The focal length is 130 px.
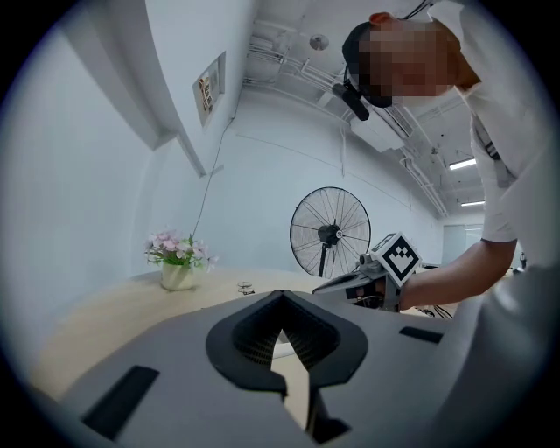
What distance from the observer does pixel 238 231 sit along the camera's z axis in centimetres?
136.9

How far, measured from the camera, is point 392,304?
6.00 inches

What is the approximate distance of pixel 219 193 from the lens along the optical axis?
132.1cm

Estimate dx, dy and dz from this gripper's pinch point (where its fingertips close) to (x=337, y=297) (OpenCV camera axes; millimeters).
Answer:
(82, 64, 75)

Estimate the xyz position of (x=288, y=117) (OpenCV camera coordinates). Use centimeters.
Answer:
(10.8, -156.9, 161.1)

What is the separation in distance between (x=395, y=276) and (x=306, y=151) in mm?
1881

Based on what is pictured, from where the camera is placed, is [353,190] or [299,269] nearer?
[299,269]

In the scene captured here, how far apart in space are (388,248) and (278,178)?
4.902 feet

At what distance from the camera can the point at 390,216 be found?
2183 millimetres

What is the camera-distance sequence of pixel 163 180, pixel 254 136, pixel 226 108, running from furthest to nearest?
pixel 254 136 > pixel 226 108 > pixel 163 180

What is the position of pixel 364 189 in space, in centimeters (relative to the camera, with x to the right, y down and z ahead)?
(141.5, -59.9, 197.5)

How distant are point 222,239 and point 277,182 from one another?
903 millimetres

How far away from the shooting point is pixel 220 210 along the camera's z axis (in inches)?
51.91

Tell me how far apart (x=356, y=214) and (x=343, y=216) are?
130 mm

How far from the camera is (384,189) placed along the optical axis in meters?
2.16

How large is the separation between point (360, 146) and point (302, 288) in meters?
2.65

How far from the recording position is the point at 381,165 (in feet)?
7.12

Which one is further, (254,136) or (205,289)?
(254,136)

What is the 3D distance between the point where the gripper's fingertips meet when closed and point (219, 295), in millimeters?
361

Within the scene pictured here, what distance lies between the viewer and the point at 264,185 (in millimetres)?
1479

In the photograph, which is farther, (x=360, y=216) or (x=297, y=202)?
(x=297, y=202)

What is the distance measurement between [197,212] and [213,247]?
40.5cm

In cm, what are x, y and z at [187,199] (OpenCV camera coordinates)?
(-80.5, -21.4, 98.8)

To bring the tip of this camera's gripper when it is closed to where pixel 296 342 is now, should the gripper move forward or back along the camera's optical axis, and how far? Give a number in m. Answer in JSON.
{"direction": "back", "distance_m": 0.031}

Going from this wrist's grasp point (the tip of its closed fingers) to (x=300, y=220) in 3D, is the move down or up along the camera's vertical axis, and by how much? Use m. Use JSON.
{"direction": "up", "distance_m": 0.089}

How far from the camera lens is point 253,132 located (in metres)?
1.46

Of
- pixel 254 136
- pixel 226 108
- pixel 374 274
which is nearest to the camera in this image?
pixel 374 274
